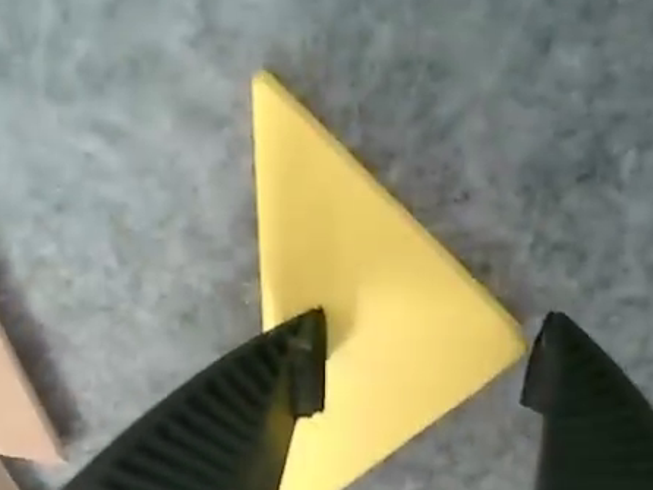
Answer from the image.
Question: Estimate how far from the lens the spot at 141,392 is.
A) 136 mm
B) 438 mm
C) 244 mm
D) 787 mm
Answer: A) 136 mm

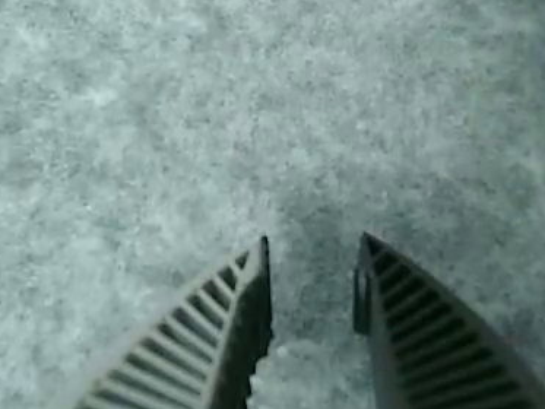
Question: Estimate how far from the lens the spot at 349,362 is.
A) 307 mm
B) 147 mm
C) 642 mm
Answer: B) 147 mm

